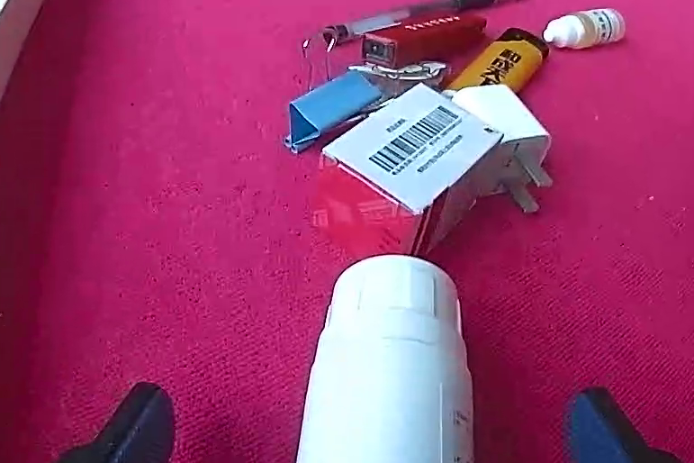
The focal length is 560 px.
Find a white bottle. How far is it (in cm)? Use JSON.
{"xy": [387, 398], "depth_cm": 10.3}
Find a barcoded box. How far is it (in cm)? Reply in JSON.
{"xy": [417, 164], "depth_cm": 14.6}
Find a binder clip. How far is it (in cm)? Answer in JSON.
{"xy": [326, 113], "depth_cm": 17.6}
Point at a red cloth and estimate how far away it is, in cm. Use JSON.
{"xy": [689, 294], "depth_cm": 17.8}
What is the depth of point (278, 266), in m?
0.157
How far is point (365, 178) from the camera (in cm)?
14.0
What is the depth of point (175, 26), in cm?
22.7
